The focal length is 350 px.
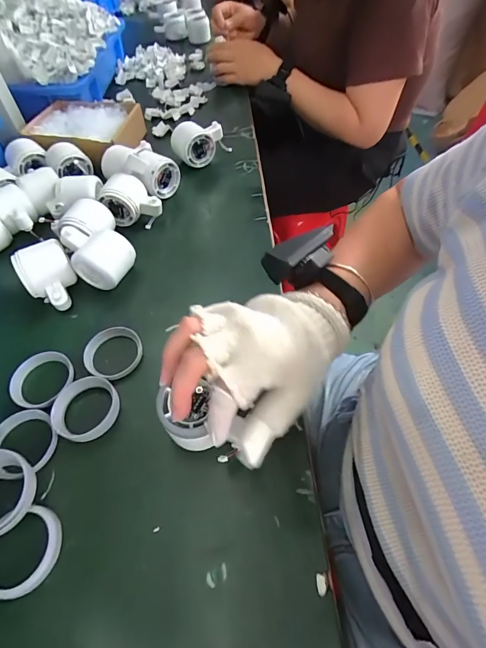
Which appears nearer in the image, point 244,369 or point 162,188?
point 244,369

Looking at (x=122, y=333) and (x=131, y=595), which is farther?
(x=122, y=333)

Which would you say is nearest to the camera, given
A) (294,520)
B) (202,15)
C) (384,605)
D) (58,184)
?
(294,520)

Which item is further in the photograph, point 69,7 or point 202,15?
point 202,15

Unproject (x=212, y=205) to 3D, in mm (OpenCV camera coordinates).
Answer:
(-47, -181, 519)

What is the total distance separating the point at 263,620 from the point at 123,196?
0.460m

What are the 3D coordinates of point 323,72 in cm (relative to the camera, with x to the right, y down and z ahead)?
(17.2, -54.2, 72.1)

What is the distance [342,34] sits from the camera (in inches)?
26.91

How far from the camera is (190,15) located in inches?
40.95

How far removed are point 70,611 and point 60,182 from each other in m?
0.478

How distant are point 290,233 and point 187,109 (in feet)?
1.462

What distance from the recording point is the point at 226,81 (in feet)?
2.478

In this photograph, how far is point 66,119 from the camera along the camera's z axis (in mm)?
606

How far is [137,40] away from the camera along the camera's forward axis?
0.946 metres

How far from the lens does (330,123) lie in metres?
0.743

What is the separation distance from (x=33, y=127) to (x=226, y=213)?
38.9cm

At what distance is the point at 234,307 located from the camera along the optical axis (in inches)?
11.10

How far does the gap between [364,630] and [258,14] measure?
118.4 cm

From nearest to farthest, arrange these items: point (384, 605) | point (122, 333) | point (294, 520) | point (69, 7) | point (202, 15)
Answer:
point (294, 520), point (384, 605), point (122, 333), point (69, 7), point (202, 15)

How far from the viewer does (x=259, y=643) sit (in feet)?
0.846

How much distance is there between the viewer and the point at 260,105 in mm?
715

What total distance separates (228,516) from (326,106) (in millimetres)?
772

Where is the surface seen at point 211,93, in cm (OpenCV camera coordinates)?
(-7.2, -52.6, 76.4)
